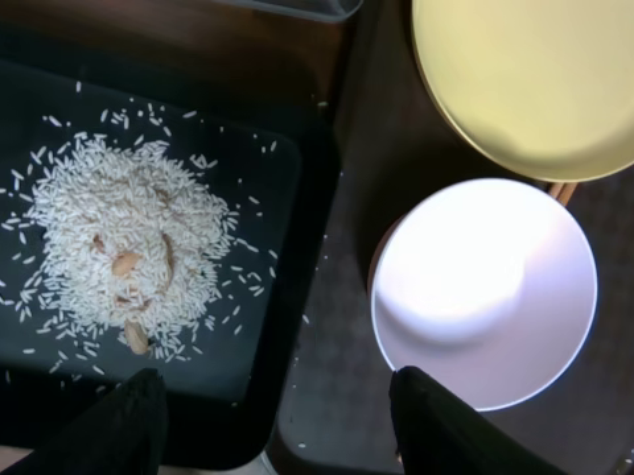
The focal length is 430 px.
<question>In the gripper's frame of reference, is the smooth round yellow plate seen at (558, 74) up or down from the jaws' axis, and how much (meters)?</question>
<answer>up 0.05</answer>
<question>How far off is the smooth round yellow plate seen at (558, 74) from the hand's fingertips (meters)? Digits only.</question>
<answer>0.27</answer>
